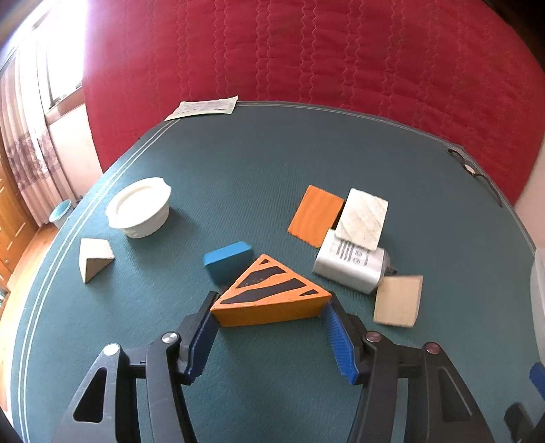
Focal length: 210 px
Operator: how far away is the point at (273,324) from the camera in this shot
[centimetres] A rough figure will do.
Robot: 11 cm
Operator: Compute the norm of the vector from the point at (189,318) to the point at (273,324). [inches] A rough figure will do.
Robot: 2 in
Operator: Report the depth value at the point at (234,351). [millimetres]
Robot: 102 mm
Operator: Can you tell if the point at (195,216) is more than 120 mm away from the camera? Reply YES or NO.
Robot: YES
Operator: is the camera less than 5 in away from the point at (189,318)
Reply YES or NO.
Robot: YES
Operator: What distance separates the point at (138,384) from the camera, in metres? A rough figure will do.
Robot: 0.08 m
